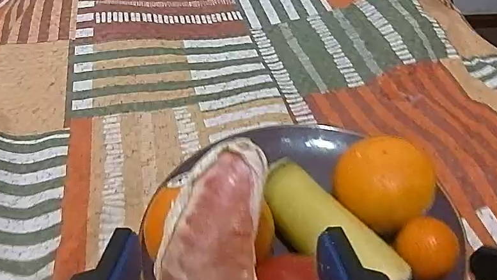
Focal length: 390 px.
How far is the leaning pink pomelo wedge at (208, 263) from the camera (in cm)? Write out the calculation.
Actual size ≈ 4.2 cm
Edge pixels: (153, 269), (257, 259)
Size in the image = √((257 − 153)² + (269 − 259)²) = 104 px
Distance = focal length × actual size ÷ size in the image = 390 × 4.2 ÷ 104 = 15.8 cm
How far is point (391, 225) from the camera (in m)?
0.205
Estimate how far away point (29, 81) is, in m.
0.353
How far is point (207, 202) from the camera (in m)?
0.153
